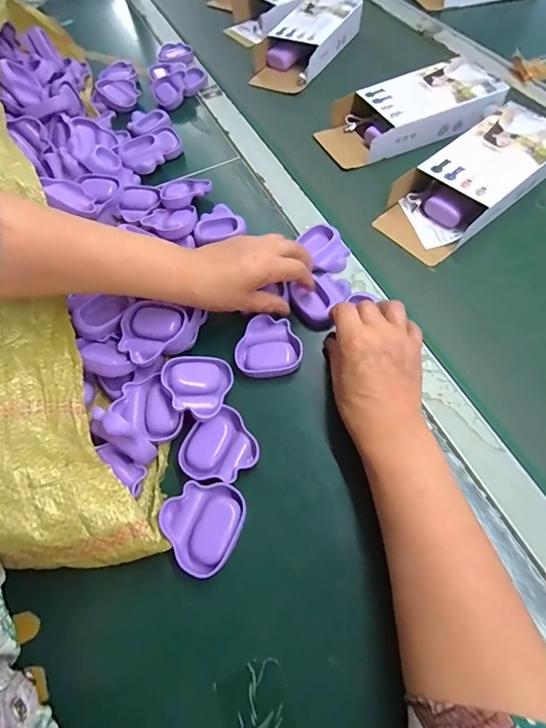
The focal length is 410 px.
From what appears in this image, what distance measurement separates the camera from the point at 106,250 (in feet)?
0.997

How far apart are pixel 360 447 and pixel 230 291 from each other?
171 mm

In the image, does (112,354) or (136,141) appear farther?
(136,141)

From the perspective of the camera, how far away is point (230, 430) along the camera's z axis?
0.367m

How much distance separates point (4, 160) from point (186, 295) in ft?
0.761

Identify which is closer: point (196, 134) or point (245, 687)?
point (245, 687)

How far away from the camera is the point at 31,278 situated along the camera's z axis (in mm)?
300

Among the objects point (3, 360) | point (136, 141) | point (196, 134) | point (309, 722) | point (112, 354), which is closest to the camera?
point (309, 722)

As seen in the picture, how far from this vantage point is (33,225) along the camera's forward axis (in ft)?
0.935

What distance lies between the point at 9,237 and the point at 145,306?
0.131 m

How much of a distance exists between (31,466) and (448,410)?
0.331m

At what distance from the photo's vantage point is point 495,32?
75.4 centimetres

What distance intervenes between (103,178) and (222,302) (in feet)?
0.818

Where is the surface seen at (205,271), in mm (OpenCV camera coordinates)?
(-58, -81, 342)

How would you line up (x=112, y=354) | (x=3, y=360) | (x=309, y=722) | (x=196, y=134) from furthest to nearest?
(x=196, y=134) → (x=112, y=354) → (x=3, y=360) → (x=309, y=722)

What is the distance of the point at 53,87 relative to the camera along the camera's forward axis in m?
0.534

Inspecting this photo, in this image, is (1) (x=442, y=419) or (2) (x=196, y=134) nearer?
(1) (x=442, y=419)

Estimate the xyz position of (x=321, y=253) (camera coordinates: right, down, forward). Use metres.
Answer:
(0.055, -0.125, 0.437)

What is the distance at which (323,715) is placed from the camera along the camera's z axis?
0.967 feet

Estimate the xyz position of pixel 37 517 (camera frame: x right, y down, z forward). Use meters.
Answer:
(-0.155, 0.098, 0.286)

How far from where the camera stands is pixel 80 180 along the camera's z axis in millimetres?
461

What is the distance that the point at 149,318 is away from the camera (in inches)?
15.04

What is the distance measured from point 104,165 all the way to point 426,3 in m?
0.732
